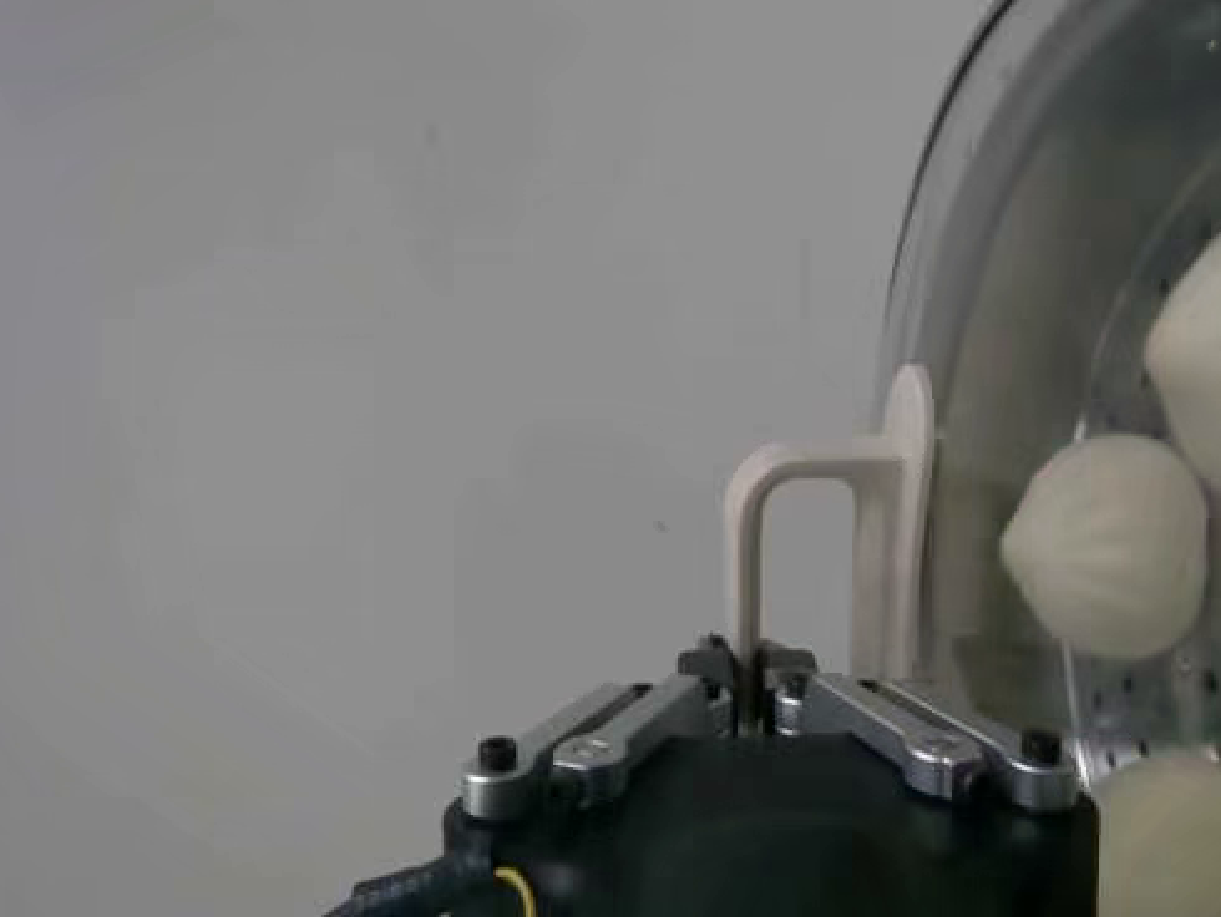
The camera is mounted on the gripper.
the steamed baozi at (1105, 536) grasp width (centimeters) = 6.2
